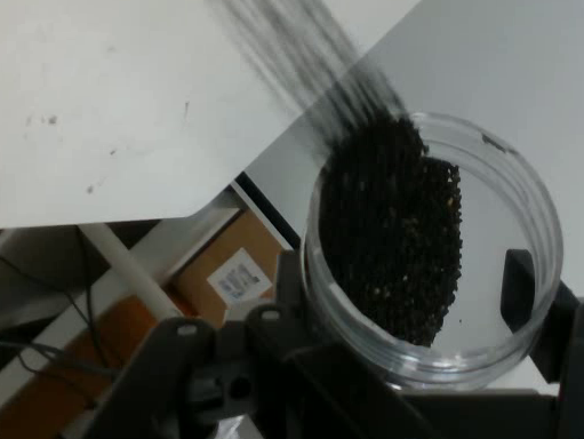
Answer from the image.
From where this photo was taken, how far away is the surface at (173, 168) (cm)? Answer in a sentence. The z-distance from the camera to the surface at (173, 168) is 65.3 cm.
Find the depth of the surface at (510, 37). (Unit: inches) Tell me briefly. The surface at (510, 37) sits 39.8 in from the camera.
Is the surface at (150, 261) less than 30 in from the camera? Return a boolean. false
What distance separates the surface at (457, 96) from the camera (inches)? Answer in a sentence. The estimated depth of the surface at (457, 96) from the camera is 41.0 in.
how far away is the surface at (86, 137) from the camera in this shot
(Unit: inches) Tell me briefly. The surface at (86, 137) is at a depth of 19.2 in.
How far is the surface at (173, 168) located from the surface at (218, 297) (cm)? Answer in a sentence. The direct distance between the surface at (173, 168) and the surface at (218, 297) works out to 78.7 cm.
